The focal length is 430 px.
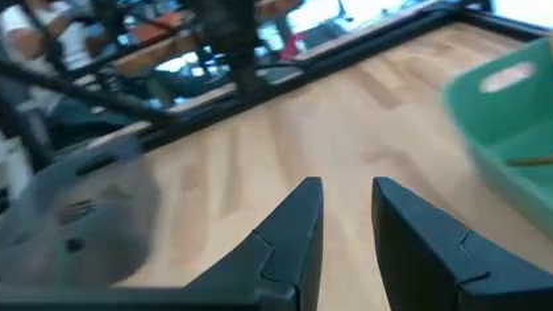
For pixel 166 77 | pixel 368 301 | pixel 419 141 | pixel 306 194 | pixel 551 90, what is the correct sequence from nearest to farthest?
pixel 306 194 < pixel 368 301 < pixel 551 90 < pixel 419 141 < pixel 166 77

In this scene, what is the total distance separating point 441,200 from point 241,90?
1.428 ft

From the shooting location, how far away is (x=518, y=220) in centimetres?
30.3

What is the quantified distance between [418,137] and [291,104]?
0.860ft

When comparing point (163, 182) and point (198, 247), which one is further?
point (163, 182)

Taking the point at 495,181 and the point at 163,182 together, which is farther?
the point at 163,182

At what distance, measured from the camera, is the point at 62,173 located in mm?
627

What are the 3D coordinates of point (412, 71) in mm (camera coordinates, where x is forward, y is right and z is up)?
(589, 193, 118)

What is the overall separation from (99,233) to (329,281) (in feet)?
0.945

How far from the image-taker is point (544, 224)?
285 millimetres

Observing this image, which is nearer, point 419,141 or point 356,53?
point 419,141

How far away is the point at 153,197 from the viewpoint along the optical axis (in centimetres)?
58.4

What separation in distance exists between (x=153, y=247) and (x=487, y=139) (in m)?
0.353

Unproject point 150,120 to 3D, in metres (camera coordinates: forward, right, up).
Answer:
(0.708, -0.199, 0.057)

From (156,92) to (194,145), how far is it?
1.124 m

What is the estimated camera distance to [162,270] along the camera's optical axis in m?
0.433

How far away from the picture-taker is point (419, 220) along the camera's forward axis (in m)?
0.080

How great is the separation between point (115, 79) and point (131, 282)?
4.713ft

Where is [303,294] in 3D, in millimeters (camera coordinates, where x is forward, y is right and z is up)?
(62, 4, -19)

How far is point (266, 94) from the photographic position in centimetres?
71.6

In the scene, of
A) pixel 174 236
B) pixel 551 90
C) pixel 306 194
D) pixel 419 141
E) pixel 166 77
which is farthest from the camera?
pixel 166 77

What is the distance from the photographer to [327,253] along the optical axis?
0.359m

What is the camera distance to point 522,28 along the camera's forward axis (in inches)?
21.10
